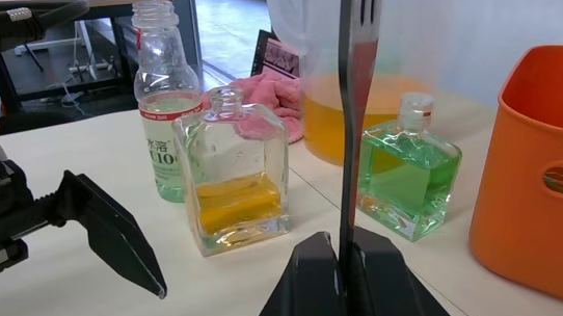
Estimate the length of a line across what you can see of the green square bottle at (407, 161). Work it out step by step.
Real span ≈ 12.9 cm
Endpoints: (389, 226), (427, 95)
Apparent span = √((427 − 389)² + (226 − 95)²) = 136 px
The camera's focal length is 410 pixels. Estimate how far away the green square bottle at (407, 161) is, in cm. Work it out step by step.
Depth = focal length × real span ÷ apparent span = 410 × 12.9 ÷ 136 = 38.9 cm
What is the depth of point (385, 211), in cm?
40.3
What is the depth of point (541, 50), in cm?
43.1
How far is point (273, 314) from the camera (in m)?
0.07
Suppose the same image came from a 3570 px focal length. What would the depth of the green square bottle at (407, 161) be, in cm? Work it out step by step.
Depth = focal length × real span ÷ apparent span = 3570 × 12.9 ÷ 136 = 338.6 cm
